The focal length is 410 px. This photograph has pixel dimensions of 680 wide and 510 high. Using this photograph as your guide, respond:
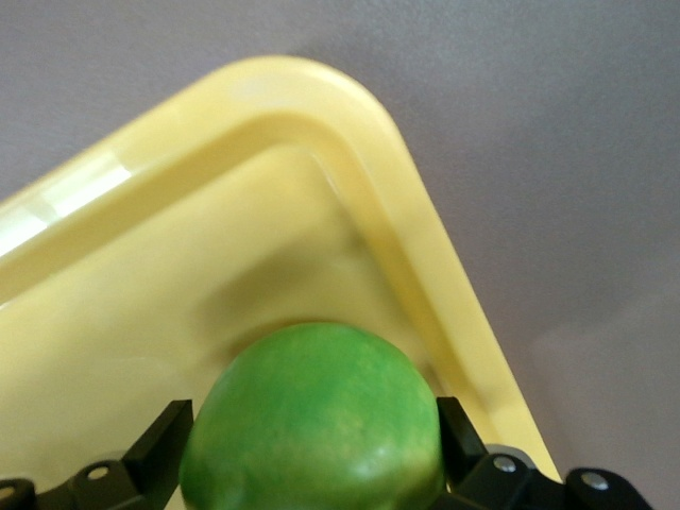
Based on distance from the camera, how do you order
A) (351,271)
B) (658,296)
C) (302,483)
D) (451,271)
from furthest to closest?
(658,296) > (351,271) > (451,271) > (302,483)

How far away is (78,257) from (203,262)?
0.130ft

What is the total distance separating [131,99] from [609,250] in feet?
0.605

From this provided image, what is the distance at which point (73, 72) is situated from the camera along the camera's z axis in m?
0.129

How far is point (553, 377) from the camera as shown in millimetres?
183

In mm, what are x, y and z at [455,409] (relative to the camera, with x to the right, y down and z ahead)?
(37, 51, 135)

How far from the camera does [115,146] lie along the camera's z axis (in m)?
0.106

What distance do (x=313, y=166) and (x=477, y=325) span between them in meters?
0.073

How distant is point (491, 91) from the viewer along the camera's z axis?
13.9 cm

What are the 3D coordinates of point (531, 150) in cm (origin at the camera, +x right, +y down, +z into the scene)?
(6.8, -3.8, 14.7)

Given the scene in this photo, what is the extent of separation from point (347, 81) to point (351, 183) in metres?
0.031

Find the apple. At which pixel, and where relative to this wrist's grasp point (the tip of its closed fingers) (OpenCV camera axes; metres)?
(317, 423), offset (0.004, -0.018, -0.061)

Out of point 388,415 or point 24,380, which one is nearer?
point 388,415

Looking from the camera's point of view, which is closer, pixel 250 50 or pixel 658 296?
pixel 250 50

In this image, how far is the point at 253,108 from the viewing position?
10.5 centimetres

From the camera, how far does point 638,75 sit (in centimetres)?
14.1

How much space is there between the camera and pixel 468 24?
13.2 cm

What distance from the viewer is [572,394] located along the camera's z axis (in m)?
0.187
